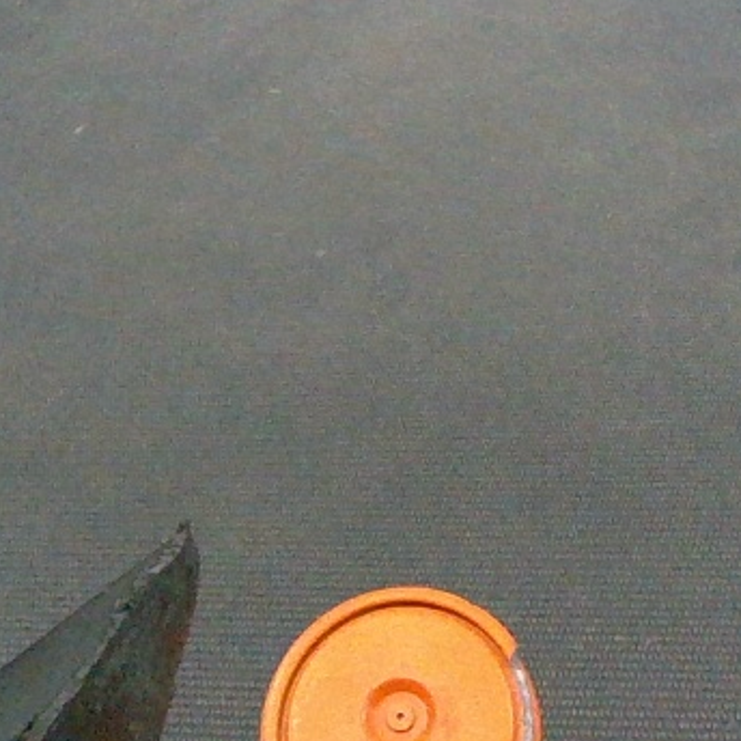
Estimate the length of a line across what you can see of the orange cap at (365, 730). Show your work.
Physical size ≈ 4.4 cm
Opposite edges: (261, 730), (537, 730)
Apparent size = 537 - 261 = 276 px
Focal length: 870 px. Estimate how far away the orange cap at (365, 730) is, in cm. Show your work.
Distance = focal length × physical size / apparent size = 870 × 4.4 / 276 = 13.9 cm
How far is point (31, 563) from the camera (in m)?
0.260
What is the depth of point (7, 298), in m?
0.353
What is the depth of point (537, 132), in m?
0.418
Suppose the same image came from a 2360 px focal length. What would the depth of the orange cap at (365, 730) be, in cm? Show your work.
Distance = focal length × physical size / apparent size = 2360 × 4.4 / 276 = 37.6 cm
